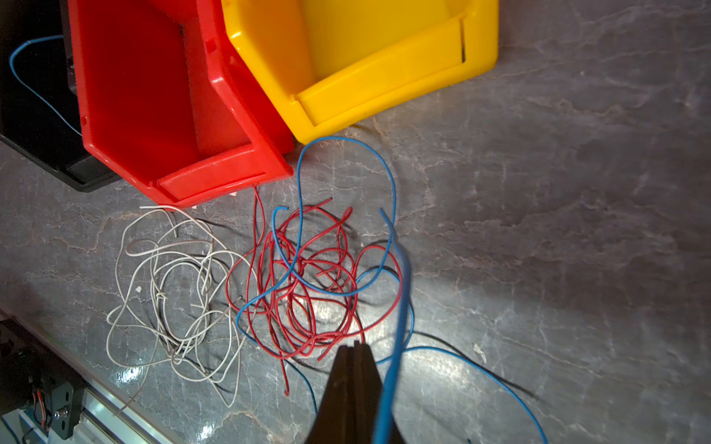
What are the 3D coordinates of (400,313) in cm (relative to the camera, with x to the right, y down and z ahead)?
(3.4, 6.1, 17.0)

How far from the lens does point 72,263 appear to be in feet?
1.018

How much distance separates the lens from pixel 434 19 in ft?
0.530

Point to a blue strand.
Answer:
[396, 346]

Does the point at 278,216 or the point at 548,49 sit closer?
the point at 548,49

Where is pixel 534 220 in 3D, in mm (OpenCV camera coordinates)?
(108, 2, 146)

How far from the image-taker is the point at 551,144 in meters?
0.143

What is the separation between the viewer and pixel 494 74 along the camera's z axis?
0.502ft

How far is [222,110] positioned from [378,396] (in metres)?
0.238

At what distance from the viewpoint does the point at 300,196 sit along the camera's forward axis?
0.196 meters

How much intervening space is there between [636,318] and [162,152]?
32.5 cm

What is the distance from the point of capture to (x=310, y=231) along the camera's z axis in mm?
196

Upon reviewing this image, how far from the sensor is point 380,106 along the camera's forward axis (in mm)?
146

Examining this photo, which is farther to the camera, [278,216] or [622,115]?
[278,216]

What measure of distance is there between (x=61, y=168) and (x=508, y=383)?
0.400 m

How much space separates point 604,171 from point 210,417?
346 mm

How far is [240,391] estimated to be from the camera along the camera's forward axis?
220 mm
